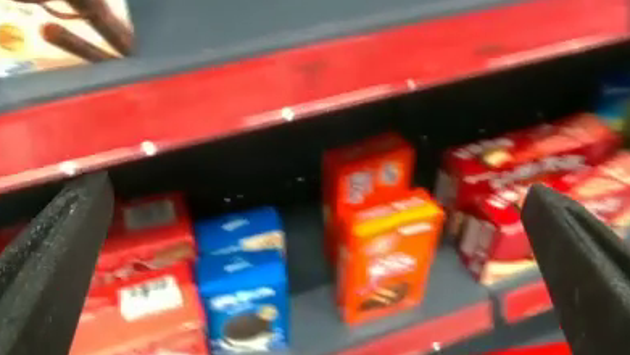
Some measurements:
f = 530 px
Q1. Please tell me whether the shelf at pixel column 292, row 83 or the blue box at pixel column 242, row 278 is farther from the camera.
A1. The blue box, by depth.

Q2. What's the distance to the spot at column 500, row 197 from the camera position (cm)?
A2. Somewhere near 67.7 cm.

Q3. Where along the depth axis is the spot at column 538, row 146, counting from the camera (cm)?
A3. 75.6 cm.

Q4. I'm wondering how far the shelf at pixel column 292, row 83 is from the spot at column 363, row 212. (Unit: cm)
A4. approx 25.2 cm

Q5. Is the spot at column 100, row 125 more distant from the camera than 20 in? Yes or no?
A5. No.

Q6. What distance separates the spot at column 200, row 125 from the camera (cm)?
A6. Roughly 33.2 cm from the viewpoint.

